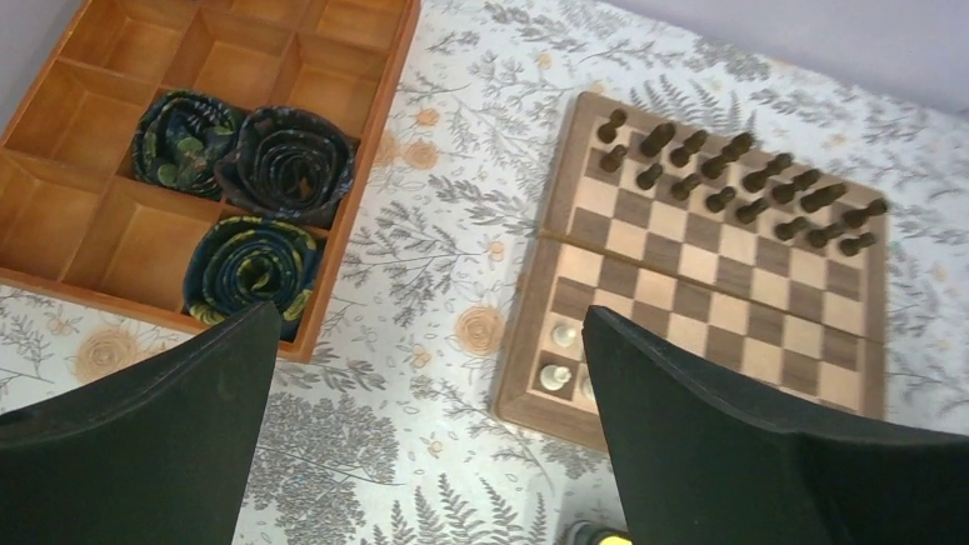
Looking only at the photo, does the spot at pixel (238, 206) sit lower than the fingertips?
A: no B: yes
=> A: no
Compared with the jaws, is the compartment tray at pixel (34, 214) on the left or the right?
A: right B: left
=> B: left
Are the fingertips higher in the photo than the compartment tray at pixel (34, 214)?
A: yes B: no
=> B: no
